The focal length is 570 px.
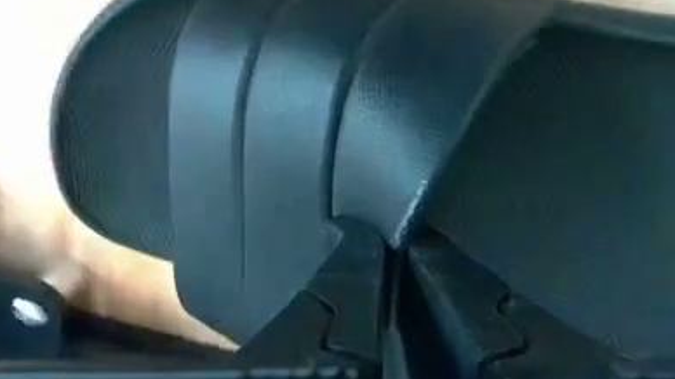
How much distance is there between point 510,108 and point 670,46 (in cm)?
4.4

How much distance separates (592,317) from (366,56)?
0.111 metres

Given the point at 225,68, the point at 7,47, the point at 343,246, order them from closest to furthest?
the point at 343,246
the point at 225,68
the point at 7,47

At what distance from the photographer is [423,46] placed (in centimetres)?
11.2

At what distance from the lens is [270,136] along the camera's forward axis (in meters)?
0.124

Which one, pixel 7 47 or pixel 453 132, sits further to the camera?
pixel 7 47

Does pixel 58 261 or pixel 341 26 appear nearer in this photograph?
pixel 341 26

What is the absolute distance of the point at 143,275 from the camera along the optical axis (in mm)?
219

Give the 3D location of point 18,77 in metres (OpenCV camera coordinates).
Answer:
(-0.114, -0.040, 0.200)

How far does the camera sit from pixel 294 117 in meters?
0.120

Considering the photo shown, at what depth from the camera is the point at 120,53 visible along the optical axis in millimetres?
164

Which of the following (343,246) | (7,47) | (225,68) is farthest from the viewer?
(7,47)

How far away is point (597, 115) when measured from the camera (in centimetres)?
15.3

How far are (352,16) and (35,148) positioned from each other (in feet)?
0.479

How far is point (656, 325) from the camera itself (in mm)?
168

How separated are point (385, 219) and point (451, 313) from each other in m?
0.034

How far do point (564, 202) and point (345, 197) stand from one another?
0.080 metres

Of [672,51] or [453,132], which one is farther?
[672,51]

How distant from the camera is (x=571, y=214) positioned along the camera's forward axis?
0.162m

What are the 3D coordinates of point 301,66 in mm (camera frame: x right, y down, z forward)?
(-8, -26, 120)

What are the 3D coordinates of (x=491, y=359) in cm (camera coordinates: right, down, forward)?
(1.6, 1.7, 5.9)

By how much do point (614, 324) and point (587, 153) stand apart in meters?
0.054

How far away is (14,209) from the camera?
0.220 metres
